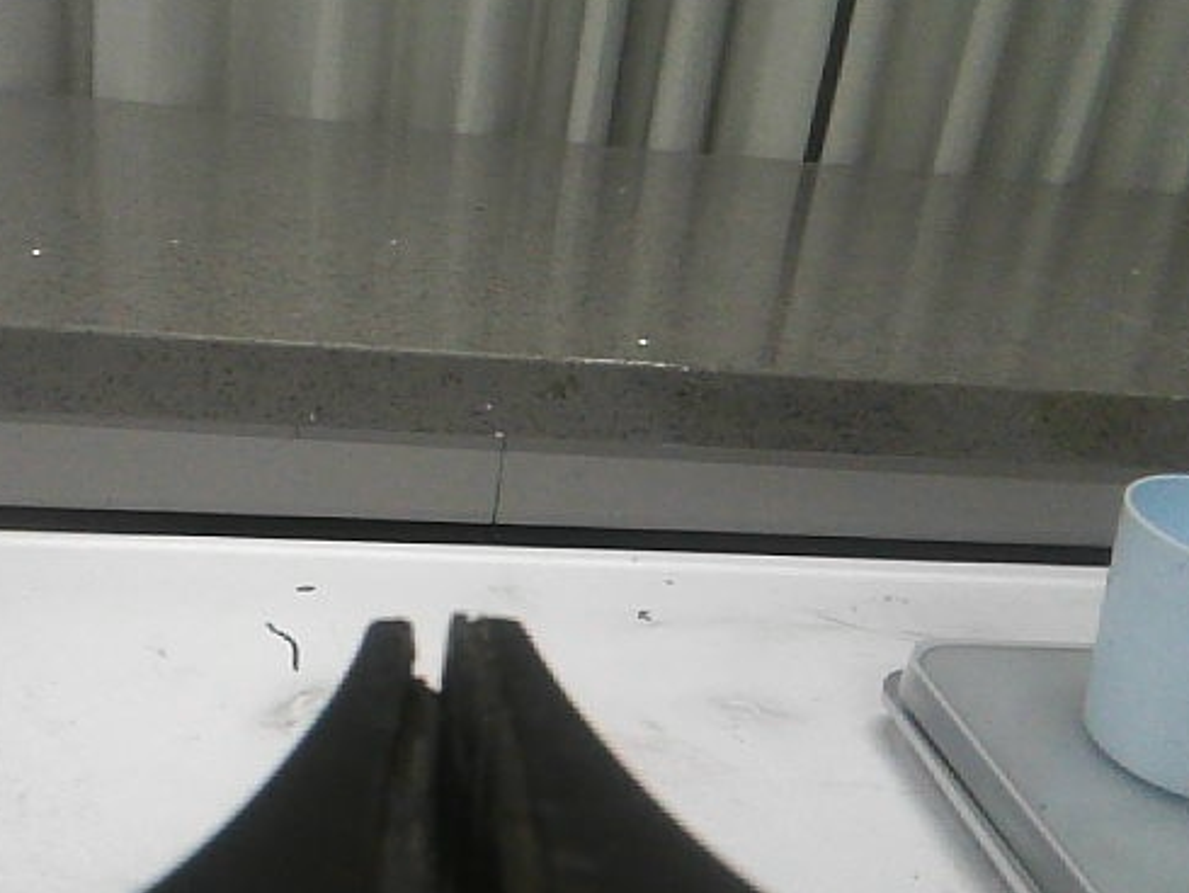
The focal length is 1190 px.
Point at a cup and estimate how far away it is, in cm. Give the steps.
Location: (1158, 663)
Endpoints: (1155, 476), (1155, 782)
Span in pixels = 782 − 476 = 306 px
Actual span ≈ 9.6 cm
Depth = focal length × actual span ÷ span in pixels = 1190 × 9.6 ÷ 306 = 37.3 cm
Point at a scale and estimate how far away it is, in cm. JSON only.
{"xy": [1110, 857], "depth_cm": 34.4}
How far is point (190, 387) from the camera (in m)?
0.512
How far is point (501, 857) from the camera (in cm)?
7.9
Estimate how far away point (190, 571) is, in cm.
51.1
